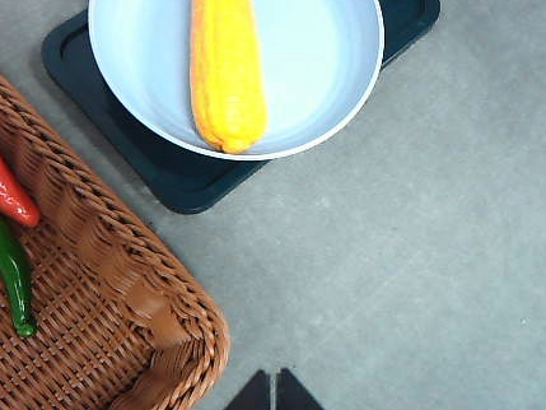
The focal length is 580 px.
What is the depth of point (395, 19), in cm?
45.3
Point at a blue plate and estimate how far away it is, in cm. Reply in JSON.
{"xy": [320, 23], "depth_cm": 43.8}
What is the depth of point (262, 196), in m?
0.405
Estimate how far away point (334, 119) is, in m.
0.401
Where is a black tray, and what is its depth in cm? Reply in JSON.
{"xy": [190, 181], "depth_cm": 39.7}
